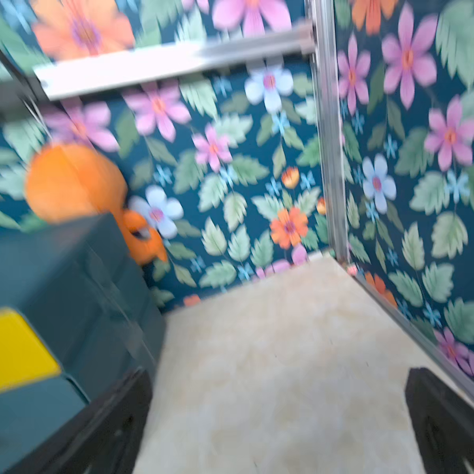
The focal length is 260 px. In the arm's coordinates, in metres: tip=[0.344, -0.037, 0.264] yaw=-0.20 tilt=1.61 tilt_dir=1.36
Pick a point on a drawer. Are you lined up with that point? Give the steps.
Drawer: at (23, 413)
Spot straight below the gripper: below the picture
Gap right in the picture ~ -0.268 m
Gap up in the picture ~ 0.094 m
Picture right, in the arm's axes = (cos(yaw), sin(yaw)) = (cos(-0.20), sin(-0.20)) = (0.980, -0.199)
Picture up, in the arm's axes = (-sin(yaw), cos(yaw)) = (0.199, 0.980)
Move = gap right * picture right + gap up * picture up = -0.268 * (0.980, -0.199) + 0.094 * (0.199, 0.980) = (-0.244, 0.145) m
Target = tip + move = (0.344, -0.037) + (-0.244, 0.145) = (0.100, 0.108) m
Distance to move = sqrt((-0.244)**2 + 0.145**2) = 0.284 m
Lined up (within 0.02 m)? 0.284 >= 0.02, so no
